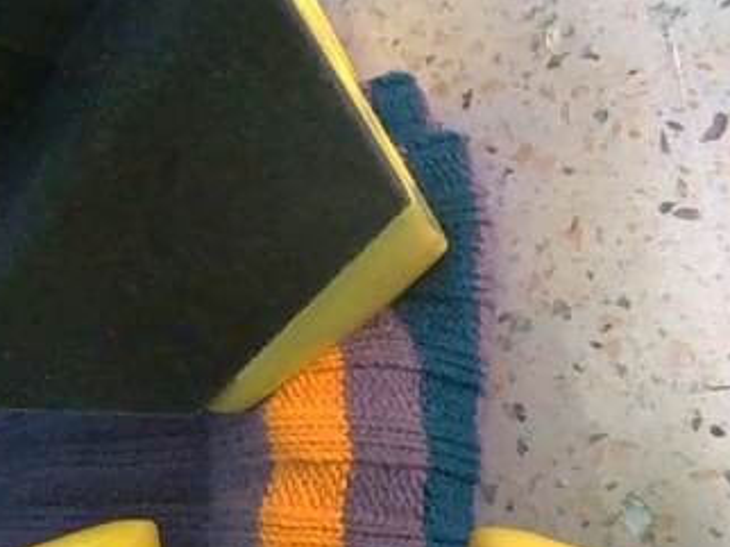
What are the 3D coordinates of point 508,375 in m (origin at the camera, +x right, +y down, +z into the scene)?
(0.021, 0.015, 0.130)

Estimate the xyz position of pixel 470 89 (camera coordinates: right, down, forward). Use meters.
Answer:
(0.016, -0.028, 0.137)

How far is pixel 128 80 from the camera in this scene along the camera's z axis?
0.068m

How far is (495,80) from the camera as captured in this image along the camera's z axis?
0.134 metres

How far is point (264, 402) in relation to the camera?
4.45 inches

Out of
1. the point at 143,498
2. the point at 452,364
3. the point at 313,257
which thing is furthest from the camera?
the point at 143,498

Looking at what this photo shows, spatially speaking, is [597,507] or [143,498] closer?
[597,507]

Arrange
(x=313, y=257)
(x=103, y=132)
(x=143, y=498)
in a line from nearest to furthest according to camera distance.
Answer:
(x=103, y=132), (x=313, y=257), (x=143, y=498)

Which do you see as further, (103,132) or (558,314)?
(558,314)

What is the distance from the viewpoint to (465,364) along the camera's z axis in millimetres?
122

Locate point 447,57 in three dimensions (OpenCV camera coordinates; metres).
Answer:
(0.013, -0.034, 0.139)

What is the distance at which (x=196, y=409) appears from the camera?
105mm

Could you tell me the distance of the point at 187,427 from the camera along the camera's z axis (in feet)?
0.496

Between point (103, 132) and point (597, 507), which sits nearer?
point (103, 132)

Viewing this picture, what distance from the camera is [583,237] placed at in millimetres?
126

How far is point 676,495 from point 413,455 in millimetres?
35

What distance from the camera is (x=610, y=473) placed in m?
0.122

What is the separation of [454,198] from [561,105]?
0.022 metres

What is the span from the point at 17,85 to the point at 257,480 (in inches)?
2.37

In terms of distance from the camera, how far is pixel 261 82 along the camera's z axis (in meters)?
0.073

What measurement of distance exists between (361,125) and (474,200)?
0.178ft

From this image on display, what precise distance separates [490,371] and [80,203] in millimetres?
75

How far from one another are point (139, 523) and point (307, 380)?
1.24 inches
